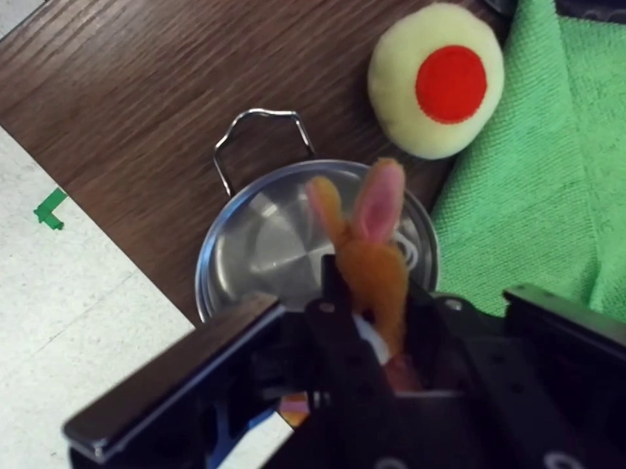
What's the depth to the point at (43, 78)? The depth is 17.9 centimeters.
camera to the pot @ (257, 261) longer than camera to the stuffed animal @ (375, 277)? Yep.
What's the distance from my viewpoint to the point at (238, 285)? That's 20.9 centimeters.
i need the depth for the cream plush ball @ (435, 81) Estimated at 16.9 centimeters.
